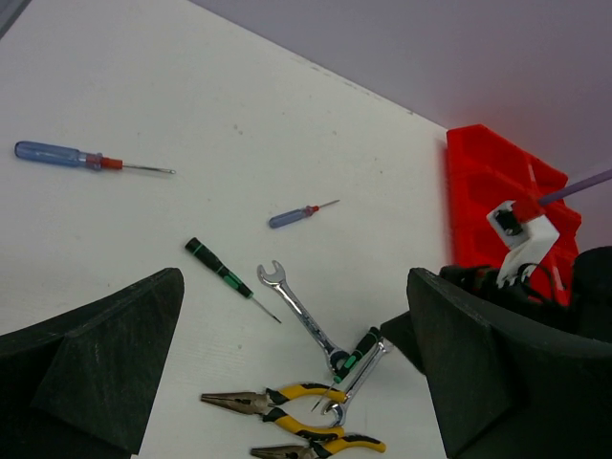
In photo terms, if a rope tied to the green-handled screwdriver near (194, 246) is pulled leftwards, does the green-handled screwdriver near (194, 246) move toward the centre or away from the centre?
Answer: away from the centre
Horizontally speaking, is the green-handled screwdriver near (194, 246) between the small blue screwdriver near (294, 215) and the right edge of the image?
Answer: no
